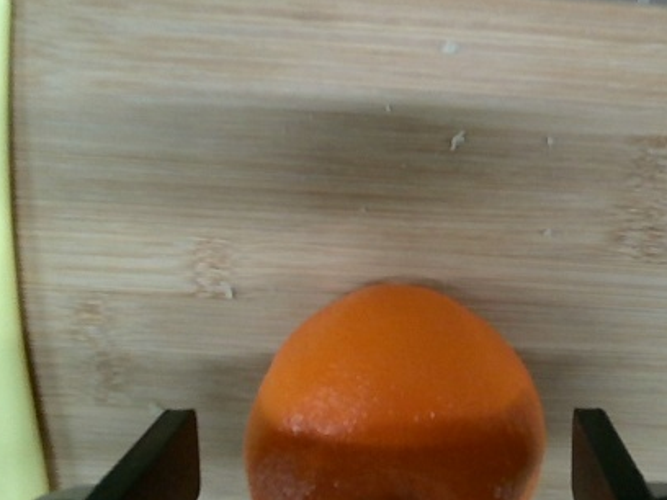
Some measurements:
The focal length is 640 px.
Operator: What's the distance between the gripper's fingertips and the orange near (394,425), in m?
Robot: It measures 0.030 metres.
